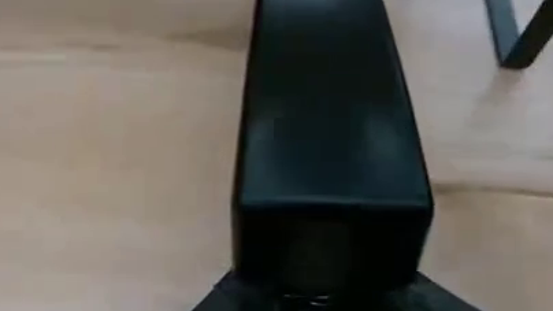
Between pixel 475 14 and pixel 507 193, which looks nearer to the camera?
pixel 507 193

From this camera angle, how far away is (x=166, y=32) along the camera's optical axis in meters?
0.182

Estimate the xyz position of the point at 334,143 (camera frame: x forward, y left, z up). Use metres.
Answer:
(0.074, -0.010, 0.002)

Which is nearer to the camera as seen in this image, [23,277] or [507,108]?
[23,277]

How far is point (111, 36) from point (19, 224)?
84mm

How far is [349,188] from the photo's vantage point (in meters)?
0.068

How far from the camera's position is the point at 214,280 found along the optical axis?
127 mm

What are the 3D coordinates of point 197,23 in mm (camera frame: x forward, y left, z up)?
(186, 33, 55)

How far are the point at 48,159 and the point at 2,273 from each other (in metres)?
0.039

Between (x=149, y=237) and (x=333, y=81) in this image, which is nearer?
(x=333, y=81)

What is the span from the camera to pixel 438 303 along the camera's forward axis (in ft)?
0.220

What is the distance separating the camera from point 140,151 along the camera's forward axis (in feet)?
0.491

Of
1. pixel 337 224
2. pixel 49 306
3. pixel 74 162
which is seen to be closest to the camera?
pixel 337 224

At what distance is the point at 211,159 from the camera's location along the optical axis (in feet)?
0.491

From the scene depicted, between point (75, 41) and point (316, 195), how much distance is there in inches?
5.85

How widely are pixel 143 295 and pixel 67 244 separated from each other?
0.094 ft

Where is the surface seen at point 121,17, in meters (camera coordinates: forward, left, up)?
(0.185, 0.065, 0.058)

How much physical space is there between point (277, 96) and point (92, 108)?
10.2 cm

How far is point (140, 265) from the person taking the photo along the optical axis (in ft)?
0.420

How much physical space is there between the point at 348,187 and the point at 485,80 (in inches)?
5.43

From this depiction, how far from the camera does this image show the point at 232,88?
0.168 metres

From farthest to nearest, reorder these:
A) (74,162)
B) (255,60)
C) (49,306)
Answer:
(74,162) > (49,306) > (255,60)

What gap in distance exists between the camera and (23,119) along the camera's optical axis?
153 millimetres
